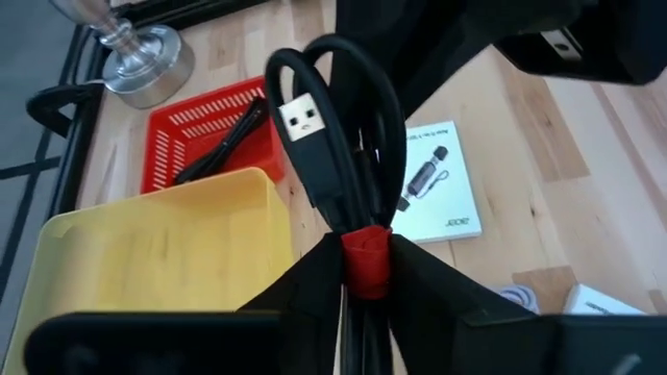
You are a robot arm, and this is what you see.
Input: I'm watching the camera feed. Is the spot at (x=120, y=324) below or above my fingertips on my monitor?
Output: Below.
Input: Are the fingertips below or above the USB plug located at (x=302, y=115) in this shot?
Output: Below.
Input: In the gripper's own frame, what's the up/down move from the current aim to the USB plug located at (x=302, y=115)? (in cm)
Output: Up by 4.2 centimeters.
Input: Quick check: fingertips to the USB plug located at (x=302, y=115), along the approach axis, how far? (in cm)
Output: 0.6 centimeters.
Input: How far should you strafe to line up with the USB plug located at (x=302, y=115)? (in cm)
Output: Left by 2.0 centimeters.
